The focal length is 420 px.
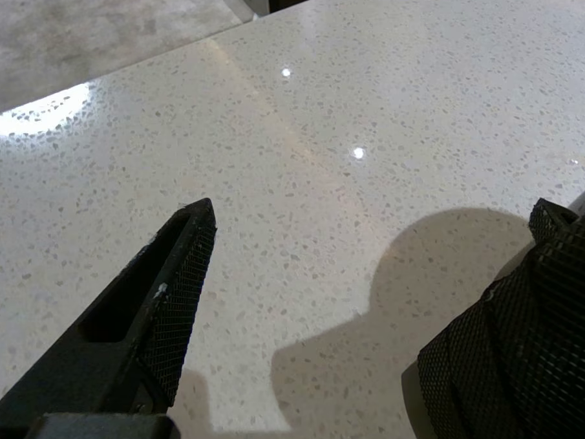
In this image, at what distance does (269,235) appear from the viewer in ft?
0.777

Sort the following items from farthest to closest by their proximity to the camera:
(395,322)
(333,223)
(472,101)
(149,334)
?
(472,101) > (333,223) > (395,322) > (149,334)

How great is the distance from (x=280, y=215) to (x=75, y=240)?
11.1 centimetres

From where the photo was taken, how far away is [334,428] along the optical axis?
0.599 ft

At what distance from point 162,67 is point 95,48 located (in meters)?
1.364

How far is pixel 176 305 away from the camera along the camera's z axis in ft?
0.245

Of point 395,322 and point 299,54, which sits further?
point 299,54

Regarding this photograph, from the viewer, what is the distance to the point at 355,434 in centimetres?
18.1

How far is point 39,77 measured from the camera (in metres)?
1.405

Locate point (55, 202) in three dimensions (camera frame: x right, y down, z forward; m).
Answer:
(-0.133, -0.009, 0.251)

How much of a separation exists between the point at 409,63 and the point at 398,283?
0.173m

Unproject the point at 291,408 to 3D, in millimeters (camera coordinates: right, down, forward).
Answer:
(0, 86, 188)

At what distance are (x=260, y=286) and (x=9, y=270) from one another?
0.130 meters

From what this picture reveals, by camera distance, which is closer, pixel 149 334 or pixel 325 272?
pixel 149 334

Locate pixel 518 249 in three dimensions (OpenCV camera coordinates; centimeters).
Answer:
(13.0, 1.7, 22.6)

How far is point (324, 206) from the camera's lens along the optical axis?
24.5cm

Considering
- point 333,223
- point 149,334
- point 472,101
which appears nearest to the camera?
point 149,334

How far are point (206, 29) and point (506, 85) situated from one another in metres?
1.402

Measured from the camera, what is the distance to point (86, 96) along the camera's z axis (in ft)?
0.959

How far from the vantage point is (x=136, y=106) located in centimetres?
28.7

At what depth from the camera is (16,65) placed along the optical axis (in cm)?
143.0

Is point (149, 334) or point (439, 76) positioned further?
point (439, 76)

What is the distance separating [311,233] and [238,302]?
0.055m
